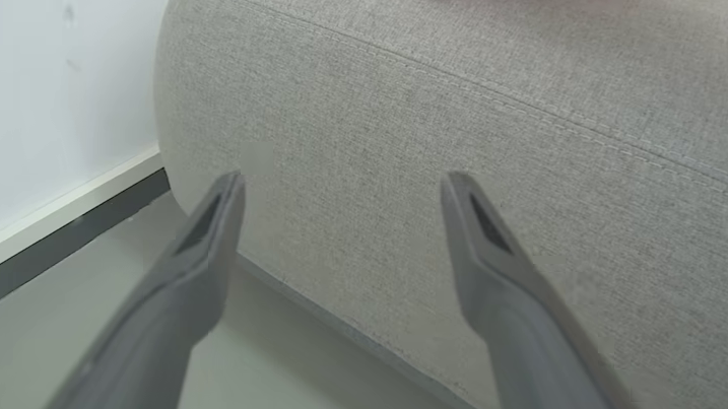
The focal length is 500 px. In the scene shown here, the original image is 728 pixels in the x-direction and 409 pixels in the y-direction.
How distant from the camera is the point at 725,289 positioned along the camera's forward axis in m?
0.234

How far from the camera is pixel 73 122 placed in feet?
1.536

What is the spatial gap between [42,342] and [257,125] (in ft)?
1.020

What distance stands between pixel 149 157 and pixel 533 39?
1.466ft

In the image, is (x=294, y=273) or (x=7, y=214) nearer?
(x=294, y=273)

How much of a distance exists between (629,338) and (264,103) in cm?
24.8

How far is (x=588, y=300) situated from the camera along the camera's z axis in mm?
263

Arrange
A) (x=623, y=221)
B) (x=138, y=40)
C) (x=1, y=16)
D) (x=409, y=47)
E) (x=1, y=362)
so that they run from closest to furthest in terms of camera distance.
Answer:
(x=623, y=221) < (x=409, y=47) < (x=1, y=16) < (x=1, y=362) < (x=138, y=40)

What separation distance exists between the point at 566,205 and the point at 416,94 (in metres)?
0.098

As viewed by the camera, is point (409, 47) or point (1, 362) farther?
point (1, 362)

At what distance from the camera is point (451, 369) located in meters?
0.340

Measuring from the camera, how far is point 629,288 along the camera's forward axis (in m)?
0.251

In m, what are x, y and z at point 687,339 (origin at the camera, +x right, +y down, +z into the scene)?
(0.157, 0.065, 0.246)

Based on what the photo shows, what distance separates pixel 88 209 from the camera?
51.5 cm

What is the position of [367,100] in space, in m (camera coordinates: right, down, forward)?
(0.002, -0.061, 0.287)

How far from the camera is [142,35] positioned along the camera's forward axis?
1.600 ft

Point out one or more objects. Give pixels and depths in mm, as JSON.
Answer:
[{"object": "light-grey seat", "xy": [603, 121], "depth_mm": 249}]

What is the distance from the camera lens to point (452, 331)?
1.048 ft
